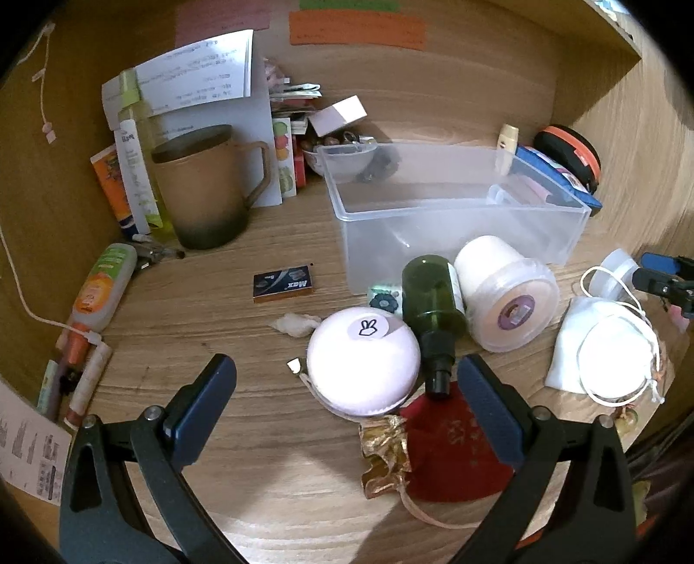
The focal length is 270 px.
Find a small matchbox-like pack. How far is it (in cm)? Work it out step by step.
Position in the image: (284, 282)
Edges: (252, 288), (311, 278)
Size in pixels = sqrt((311 - 252)^2 + (288 - 278)^2) = 60 px
Actual size: about 4.8 cm
Distance = focal length * actual size / size in pixels = 270 * 4.8 / 60 = 21.6 cm
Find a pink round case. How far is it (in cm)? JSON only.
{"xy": [363, 362], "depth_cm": 12.1}
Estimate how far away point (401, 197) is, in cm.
32.5
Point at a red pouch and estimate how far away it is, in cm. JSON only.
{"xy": [451, 451], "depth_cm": 10.3}
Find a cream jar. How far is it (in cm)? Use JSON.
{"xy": [505, 293], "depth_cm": 13.3}
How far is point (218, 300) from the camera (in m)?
0.20
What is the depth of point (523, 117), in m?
0.37
